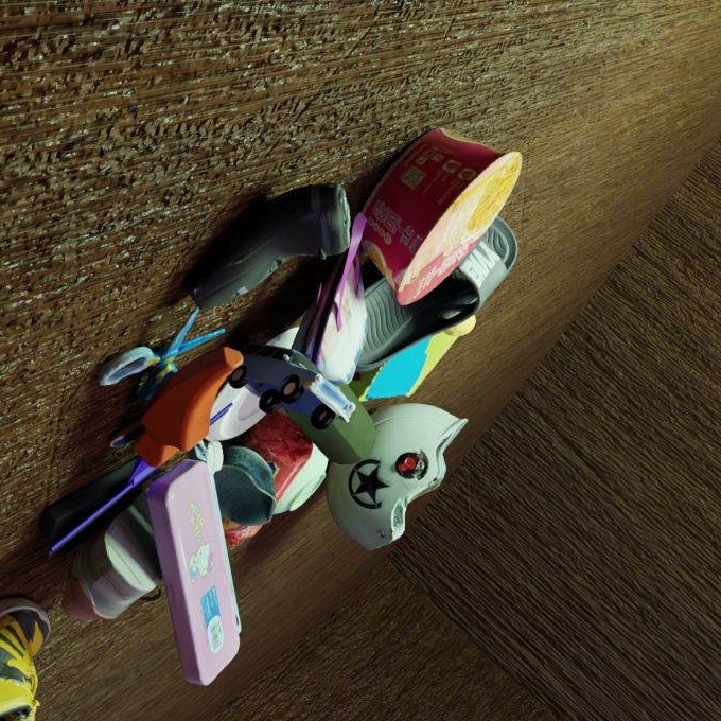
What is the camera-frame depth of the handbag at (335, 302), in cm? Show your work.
Edge pixels: (366, 219), (315, 365)
Physical span parallel to the image plane ~ 14.4 cm
Apparent span = sqrt((366 - 315)**2 + (365 - 219)**2) = 155 px
Focal length ~ 970 px
Distance = focal length * physical span / apparent span = 970 * 14.4 / 155 = 90.1 cm
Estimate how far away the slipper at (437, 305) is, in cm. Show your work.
Edge pixels: (503, 219), (358, 372)
Physical span parallel to the image plane ~ 22.7 cm
Apparent span = sqrt((503 - 358)**2 + (372 - 219)**2) = 211 px
Distance = focal length * physical span / apparent span = 970 * 22.7 / 211 = 104.4 cm
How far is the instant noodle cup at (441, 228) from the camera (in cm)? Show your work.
Edge pixels: (515, 152), (400, 305)
Physical span parallel to the image plane ~ 18.5 cm
Apparent span = sqrt((515 - 400)**2 + (305 - 152)**2) = 191 px
Distance = focal length * physical span / apparent span = 970 * 18.5 / 191 = 94.0 cm
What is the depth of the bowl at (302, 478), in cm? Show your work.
Edge pixels: (322, 452), (274, 513)
Physical span parallel to the image plane ~ 10.1 cm
Apparent span = sqrt((322 - 274)**2 + (513 - 452)**2) = 78 px
Distance = focal length * physical span / apparent span = 970 * 10.1 / 78 = 125.6 cm
